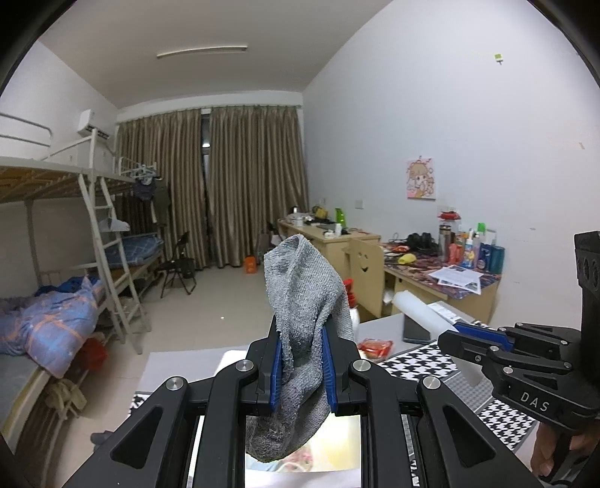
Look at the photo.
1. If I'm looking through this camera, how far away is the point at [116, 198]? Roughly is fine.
2.8 meters
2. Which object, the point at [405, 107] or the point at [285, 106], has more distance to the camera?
The point at [285, 106]
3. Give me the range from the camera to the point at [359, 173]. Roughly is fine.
2.3 meters
